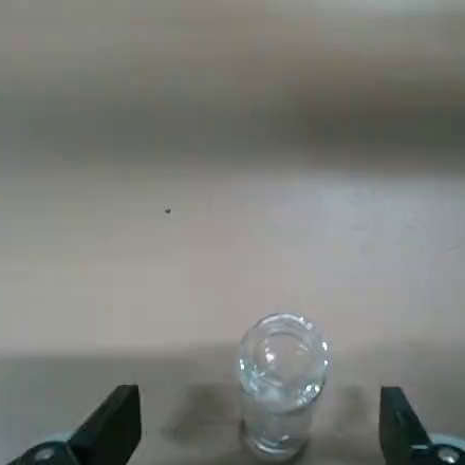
What's the camera depth reading for the vial? Give it in cm.
14.0 cm
To get my fingers lined up with the vial, which way and how far do I move sideways? Give it in cm.
0.8 cm right
